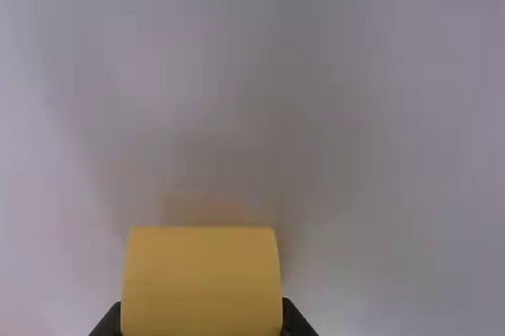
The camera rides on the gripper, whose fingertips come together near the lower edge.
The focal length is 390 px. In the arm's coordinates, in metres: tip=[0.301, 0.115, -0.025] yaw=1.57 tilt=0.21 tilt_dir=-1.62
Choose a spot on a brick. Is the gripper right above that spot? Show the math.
Brick: pixel (202, 284)
Going straight down, the gripper lands at: (203, 322)
Gap right in the picture ≈ 0.002 m
Gap up in the picture ≈ 0.020 m
Picture right, in the arm's axes = (cos(yaw), sin(yaw)) = (cos(1.57), sin(1.57)) = (0.001, 1.000)
Picture up, in the arm's axes = (-sin(yaw), cos(yaw)) = (-1.000, 0.001)
Move = gap right × picture right + gap up × picture up = 0.002 × (0.001, 1.000) + 0.020 × (-1.000, 0.001) = (-0.020, 0.002) m
Target = tip + move = (0.301, 0.115) + (-0.020, 0.002) = (0.281, 0.117) m
Distance to move = √((-0.020)² + 0.002²) = 0.02010 m
Lined up (within 0.02 m)? 0.02010 ≥ 0.02, so no
